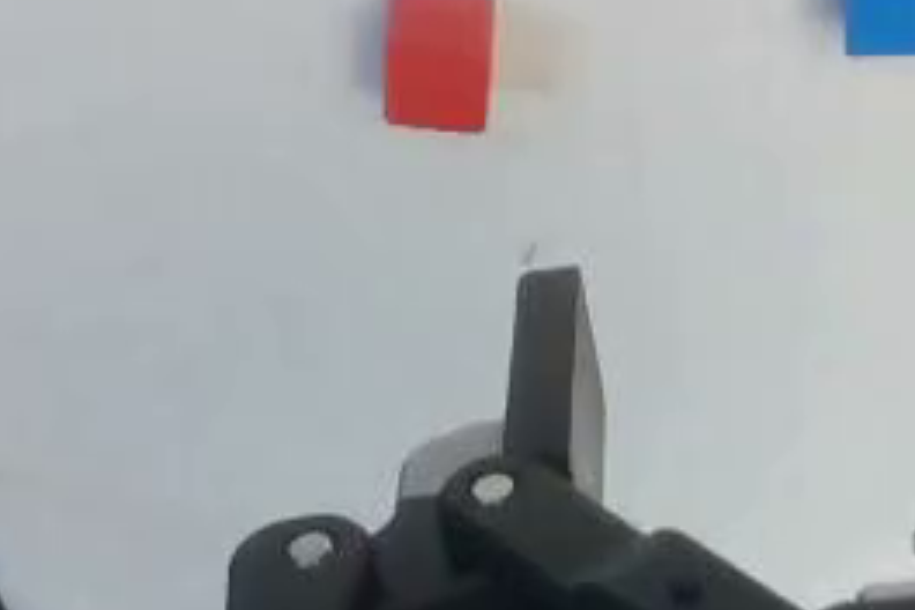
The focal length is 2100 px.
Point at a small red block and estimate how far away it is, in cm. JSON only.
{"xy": [438, 46], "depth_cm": 57.9}
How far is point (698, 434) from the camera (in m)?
0.724
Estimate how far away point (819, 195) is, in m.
0.648
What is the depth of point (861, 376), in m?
0.703
